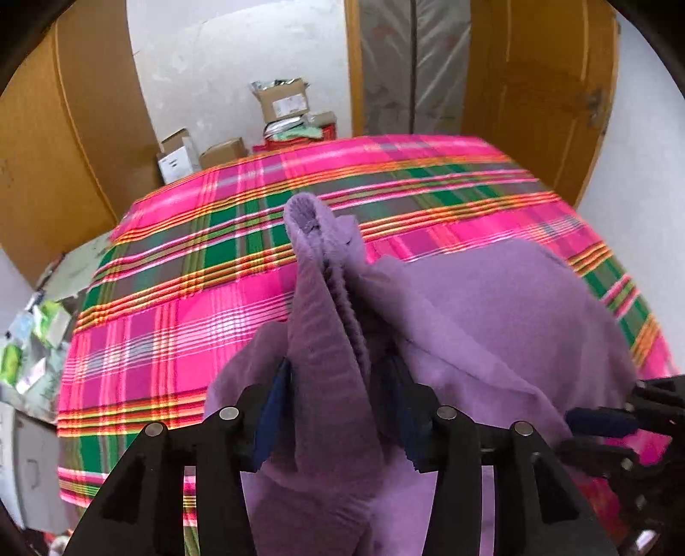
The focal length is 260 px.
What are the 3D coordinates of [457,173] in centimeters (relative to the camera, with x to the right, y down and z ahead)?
(19.3, -20.2, 37.9)

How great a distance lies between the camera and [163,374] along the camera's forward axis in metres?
0.182

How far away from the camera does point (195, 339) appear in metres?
0.204

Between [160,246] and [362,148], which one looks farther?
[362,148]

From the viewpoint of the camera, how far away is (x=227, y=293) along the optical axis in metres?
0.233

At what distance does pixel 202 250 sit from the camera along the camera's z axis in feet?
0.894

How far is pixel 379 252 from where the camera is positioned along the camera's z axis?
26.0 centimetres

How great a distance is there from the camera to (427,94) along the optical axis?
4.013 feet

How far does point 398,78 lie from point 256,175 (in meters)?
1.385

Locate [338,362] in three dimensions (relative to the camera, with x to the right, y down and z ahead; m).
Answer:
(-0.001, 0.027, 0.104)

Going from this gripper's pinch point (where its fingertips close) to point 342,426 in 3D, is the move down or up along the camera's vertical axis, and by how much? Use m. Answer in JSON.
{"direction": "down", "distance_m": 0.019}

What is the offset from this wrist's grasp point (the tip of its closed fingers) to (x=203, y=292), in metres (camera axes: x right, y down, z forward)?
(-0.135, -0.036, 0.104)

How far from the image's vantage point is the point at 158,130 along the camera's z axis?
0.848m

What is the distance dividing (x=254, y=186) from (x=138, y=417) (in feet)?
1.090

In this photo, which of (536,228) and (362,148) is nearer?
(536,228)

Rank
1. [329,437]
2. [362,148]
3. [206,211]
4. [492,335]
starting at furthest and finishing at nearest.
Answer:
[362,148] → [206,211] → [492,335] → [329,437]

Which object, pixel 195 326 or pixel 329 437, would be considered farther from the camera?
pixel 195 326

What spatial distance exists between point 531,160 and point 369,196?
1143 millimetres

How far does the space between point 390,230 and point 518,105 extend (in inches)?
51.31

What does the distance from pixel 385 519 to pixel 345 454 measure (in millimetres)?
56

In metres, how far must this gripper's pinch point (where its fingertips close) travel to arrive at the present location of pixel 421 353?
0.045

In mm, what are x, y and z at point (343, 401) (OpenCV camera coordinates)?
(1, 43, 100)

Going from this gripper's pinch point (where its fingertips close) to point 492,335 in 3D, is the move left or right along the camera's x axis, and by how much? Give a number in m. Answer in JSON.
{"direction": "right", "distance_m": 0.100}

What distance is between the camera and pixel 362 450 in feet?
0.315

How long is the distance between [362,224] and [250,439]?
25.7cm

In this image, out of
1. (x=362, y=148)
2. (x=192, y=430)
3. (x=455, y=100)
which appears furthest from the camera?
(x=455, y=100)

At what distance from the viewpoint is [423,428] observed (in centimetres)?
6.9
